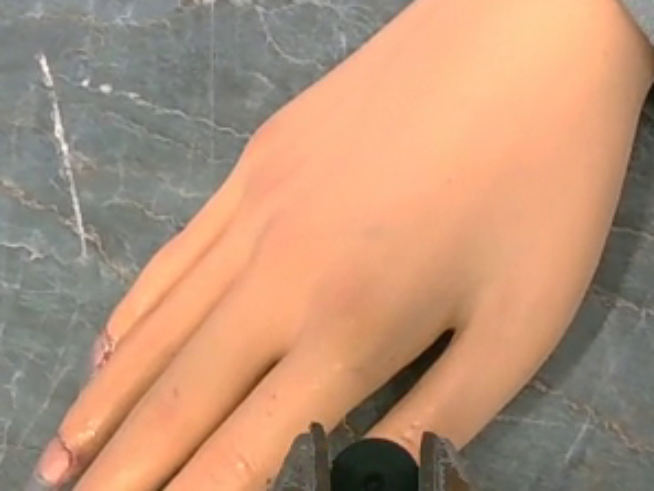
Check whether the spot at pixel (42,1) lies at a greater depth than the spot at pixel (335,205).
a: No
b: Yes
b: Yes
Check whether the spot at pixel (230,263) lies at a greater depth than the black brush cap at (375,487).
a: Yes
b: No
a: Yes
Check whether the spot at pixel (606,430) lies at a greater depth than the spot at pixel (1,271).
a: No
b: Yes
a: No
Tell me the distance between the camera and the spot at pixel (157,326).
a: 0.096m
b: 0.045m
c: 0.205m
c: 0.205m
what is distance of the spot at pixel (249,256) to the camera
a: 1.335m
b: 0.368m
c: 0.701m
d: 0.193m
d: 0.193m
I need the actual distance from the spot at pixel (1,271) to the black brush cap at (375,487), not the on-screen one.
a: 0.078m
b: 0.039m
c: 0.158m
c: 0.158m
